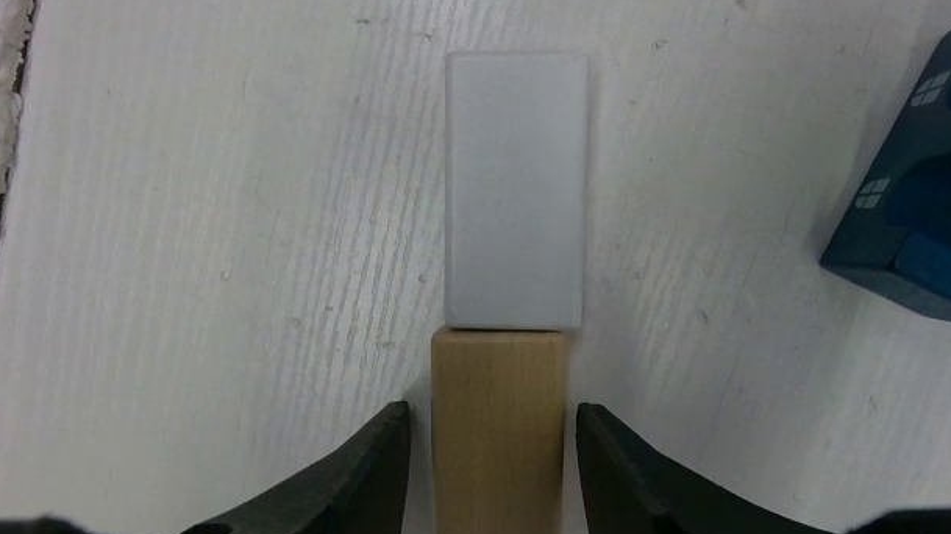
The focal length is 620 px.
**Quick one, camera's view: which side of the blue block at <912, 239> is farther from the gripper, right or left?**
right

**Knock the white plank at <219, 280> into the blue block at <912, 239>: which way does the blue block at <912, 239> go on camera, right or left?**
right

